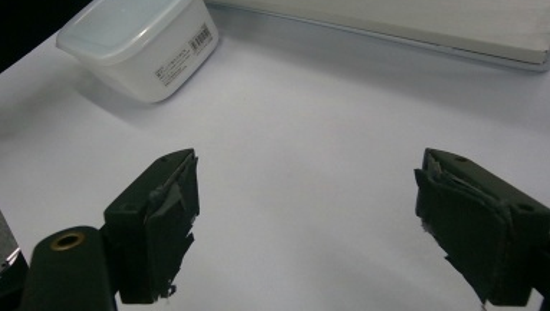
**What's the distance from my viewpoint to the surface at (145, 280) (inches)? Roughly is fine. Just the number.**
3

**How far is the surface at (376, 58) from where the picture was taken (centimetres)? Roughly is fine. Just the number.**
24

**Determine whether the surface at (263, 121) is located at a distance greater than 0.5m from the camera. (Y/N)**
N.

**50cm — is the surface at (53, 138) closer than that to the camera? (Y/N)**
Y.

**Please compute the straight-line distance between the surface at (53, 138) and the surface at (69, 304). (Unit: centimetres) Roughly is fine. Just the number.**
32

